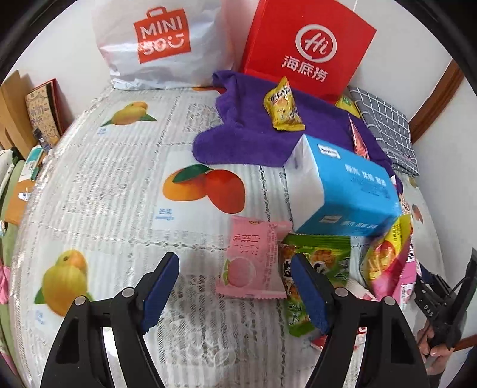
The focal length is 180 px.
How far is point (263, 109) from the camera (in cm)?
28.1
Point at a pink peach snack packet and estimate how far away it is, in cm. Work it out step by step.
Pixel: (255, 260)
Edge pixels: (250, 298), (255, 220)
Apparent size = sqrt((255 - 250)^2 + (298 - 220)^2) = 78 px
True size: about 6.1 cm
Depth = focal length * true size / apparent size = 180 * 6.1 / 78 = 14.1 cm
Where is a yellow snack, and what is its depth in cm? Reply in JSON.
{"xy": [283, 106], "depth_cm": 23.6}
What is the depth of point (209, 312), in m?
0.122
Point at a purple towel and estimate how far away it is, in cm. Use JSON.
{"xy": [247, 131], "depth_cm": 18.0}
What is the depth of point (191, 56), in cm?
21.5
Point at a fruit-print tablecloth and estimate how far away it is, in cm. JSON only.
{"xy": [119, 185], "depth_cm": 15.8}
